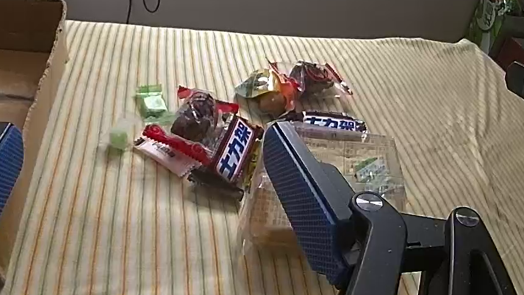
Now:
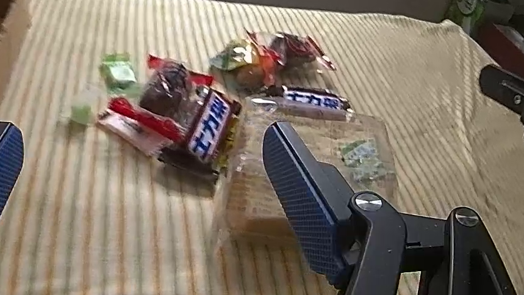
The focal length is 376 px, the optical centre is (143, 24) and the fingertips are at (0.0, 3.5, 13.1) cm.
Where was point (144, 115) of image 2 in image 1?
[175, 140]
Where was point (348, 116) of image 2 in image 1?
[363, 137]
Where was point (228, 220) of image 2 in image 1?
[251, 231]
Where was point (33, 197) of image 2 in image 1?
[75, 213]
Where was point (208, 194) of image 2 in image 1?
[234, 210]
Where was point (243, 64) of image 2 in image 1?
[265, 92]
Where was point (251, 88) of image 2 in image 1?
[273, 114]
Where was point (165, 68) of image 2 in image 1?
[194, 98]
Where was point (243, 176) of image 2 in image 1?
[264, 192]
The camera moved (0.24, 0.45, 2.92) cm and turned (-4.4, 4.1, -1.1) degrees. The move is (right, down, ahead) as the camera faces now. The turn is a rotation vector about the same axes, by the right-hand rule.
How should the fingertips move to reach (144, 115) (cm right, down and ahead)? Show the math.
Match in image 1: (175, 140)
Lens distortion: small
Corrected for the turn = (175, 140) rotated by (4.4, -4.1, 1.1) degrees = (146, 109)
Disparity in y = 109 - 115 = -6 px, too small to triangulate
Depth by eye: about 24.7 cm
Right of the camera = (x - centre x) * depth / focal length = (144 - 143) * 24.7 / 376 = 0.1 cm
Down from the camera = (y - centre y) * depth / focal length = (115 - 24) * 24.7 / 376 = 6.0 cm
Offset = (right, down, depth) - fingertips = (0.1, 6.0, 24.7) - (0.0, 3.5, 13.1) = (0.1, 2.5, 11.6) cm
If I closed now, would that point be between the fingertips? no
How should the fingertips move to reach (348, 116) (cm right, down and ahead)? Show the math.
Match in image 1: (363, 137)
Lens distortion: too large to triangulate
Depth by eye: about 23.8 cm
Right of the camera: about 14.8 cm
Down from the camera: about 6.6 cm
Offset = (right, down, depth) - fingertips = (14.8, 6.6, 23.8) - (0.0, 3.5, 13.1) = (14.8, 3.1, 10.7) cm
If I closed now, would that point be between the fingertips? no
